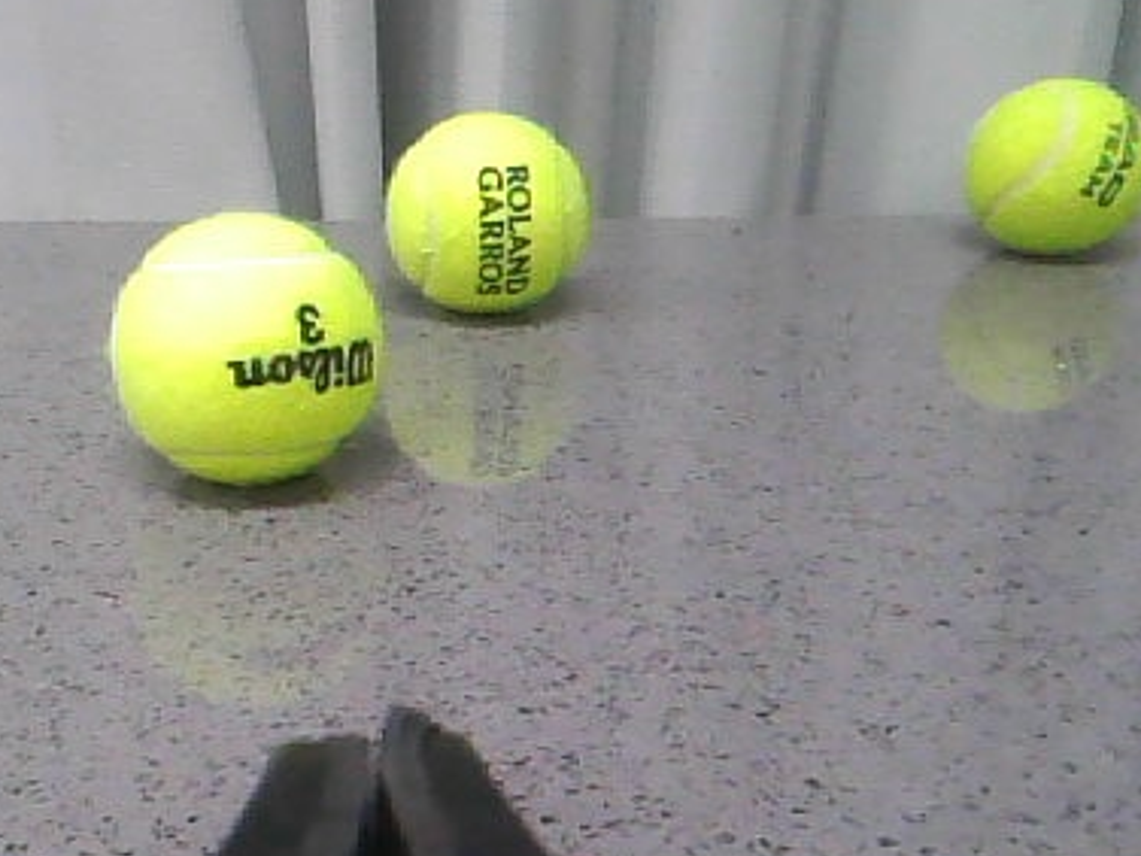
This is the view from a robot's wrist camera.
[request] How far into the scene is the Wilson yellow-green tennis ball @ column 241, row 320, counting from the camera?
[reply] About 34.6 cm.
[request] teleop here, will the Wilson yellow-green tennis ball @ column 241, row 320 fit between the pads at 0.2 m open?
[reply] Yes.
